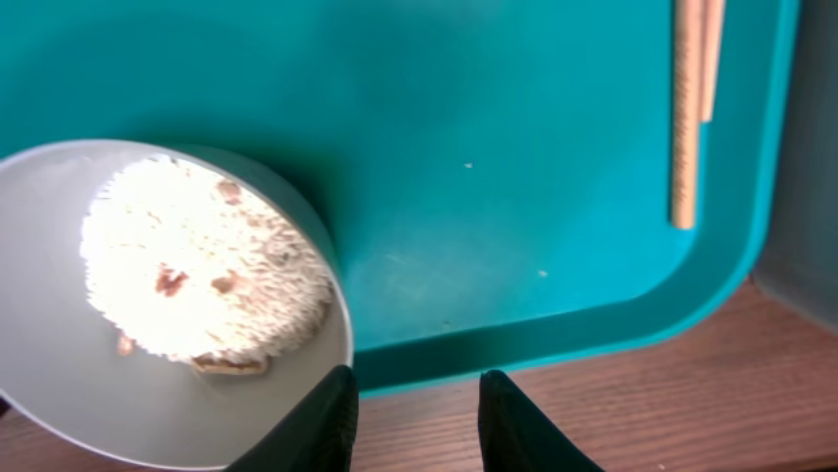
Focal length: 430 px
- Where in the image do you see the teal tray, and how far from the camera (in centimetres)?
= (525, 156), 15.7cm
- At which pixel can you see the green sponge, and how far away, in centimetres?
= not in view
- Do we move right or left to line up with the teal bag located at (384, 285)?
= teal bag not found
